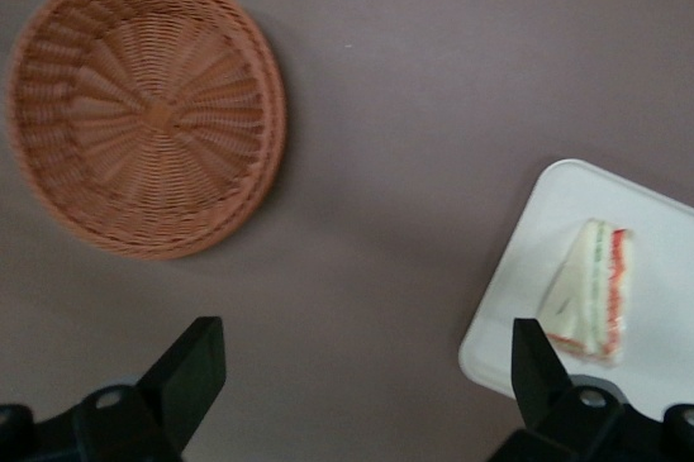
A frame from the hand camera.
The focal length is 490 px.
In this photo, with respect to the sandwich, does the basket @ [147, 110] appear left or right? left
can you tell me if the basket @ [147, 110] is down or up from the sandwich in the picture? up
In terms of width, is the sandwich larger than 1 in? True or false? True.
